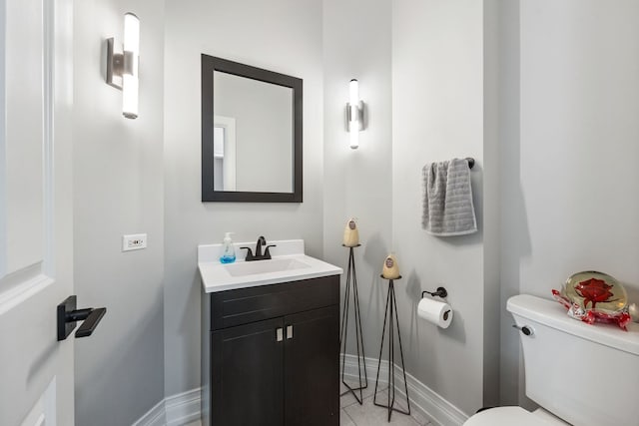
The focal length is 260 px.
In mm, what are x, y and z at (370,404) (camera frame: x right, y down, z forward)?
(327, 1220, 1684)

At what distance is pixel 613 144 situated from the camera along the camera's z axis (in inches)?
39.0

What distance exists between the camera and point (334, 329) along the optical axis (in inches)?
55.7

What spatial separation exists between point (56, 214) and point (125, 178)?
2.91 ft

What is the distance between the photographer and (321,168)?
1984mm

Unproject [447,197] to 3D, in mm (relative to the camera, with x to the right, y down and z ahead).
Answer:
(640, -80, 1318)

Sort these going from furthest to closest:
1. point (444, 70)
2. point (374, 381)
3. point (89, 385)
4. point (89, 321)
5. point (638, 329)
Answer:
1. point (374, 381)
2. point (444, 70)
3. point (89, 385)
4. point (638, 329)
5. point (89, 321)

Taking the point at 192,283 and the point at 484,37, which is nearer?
the point at 484,37

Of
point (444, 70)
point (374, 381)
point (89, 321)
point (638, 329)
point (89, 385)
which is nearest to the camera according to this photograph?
point (89, 321)

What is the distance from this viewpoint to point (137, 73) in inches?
49.3

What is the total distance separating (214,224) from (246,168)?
0.42 metres

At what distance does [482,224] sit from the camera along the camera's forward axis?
1281 millimetres

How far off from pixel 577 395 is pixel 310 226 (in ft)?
4.97

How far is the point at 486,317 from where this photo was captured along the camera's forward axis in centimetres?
128

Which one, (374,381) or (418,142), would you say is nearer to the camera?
(418,142)

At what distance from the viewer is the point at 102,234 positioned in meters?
1.17

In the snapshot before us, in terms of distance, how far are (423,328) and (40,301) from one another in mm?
1673

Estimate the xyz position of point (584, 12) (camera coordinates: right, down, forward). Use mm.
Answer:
(1045, -791, 1043)

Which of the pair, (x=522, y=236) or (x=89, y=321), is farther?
(x=522, y=236)

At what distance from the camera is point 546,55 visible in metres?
1.16

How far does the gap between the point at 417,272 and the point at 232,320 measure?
109 centimetres

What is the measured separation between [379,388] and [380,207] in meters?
1.27

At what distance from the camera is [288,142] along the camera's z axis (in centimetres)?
188
